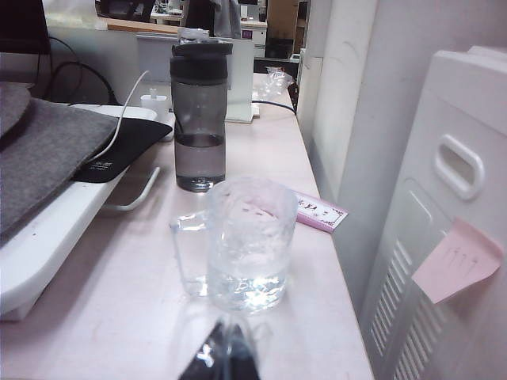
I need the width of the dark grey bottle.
6.4 cm.

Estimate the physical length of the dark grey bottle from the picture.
19.4 cm.

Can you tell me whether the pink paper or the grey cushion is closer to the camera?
The pink paper.

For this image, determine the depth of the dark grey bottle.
45.6 cm.

